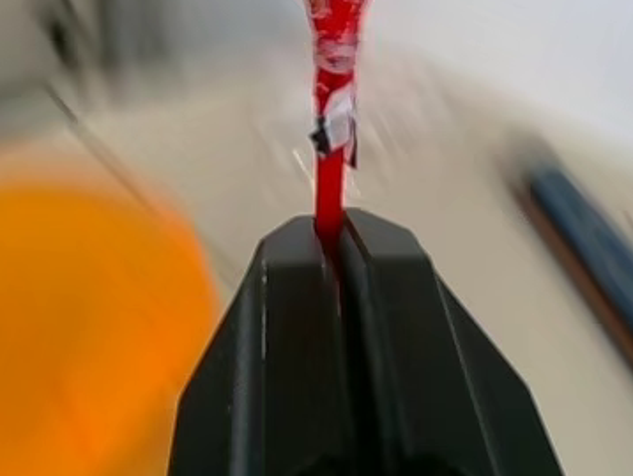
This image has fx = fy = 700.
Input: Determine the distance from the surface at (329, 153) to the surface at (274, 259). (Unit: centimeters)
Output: From the surface at (329, 153) to the surface at (274, 259) it is 2.1 centimeters.
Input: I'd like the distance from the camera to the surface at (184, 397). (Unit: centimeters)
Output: The range from the camera to the surface at (184, 397) is 6.7 centimeters.
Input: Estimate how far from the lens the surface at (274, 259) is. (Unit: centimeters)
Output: The estimated depth of the surface at (274, 259) from the camera is 7.9 centimeters.
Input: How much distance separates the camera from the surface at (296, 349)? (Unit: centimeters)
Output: The estimated depth of the surface at (296, 349) from the camera is 6.6 centimeters.
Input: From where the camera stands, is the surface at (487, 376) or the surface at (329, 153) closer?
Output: Of the surface at (487, 376) and the surface at (329, 153), the lower depth value goes to the surface at (487, 376).
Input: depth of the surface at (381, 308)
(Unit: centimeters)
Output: From the viewpoint of this photo, the surface at (381, 308) is 7.2 centimeters away.
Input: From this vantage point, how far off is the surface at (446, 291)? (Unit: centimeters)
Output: Looking through the camera, the surface at (446, 291) is about 7.7 centimeters away.
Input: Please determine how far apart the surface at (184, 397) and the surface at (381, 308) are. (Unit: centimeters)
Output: The Euclidean distance from the surface at (184, 397) to the surface at (381, 308) measures 2.1 centimeters.
